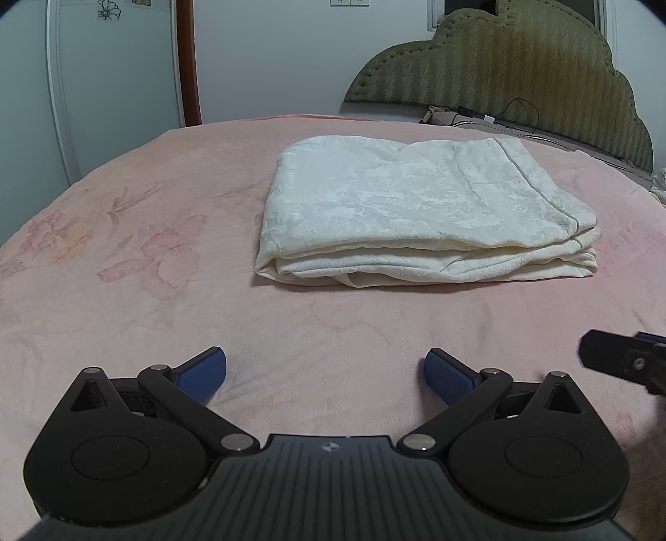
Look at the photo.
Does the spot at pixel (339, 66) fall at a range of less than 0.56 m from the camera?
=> No
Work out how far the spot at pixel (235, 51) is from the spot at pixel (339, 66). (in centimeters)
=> In the real scene, the spot at pixel (235, 51) and the spot at pixel (339, 66) are separated by 53.4 cm, point to point.
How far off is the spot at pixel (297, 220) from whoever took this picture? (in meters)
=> The spot at pixel (297, 220) lies at roughly 0.169 m from the camera.
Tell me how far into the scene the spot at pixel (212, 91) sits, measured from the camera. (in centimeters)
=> Relative to the camera, the spot at pixel (212, 91) sits at a depth of 132.2 cm.
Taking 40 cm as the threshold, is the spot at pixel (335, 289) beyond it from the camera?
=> No
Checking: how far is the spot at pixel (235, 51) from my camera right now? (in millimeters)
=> In camera coordinates, the spot at pixel (235, 51) has a depth of 1196 mm.
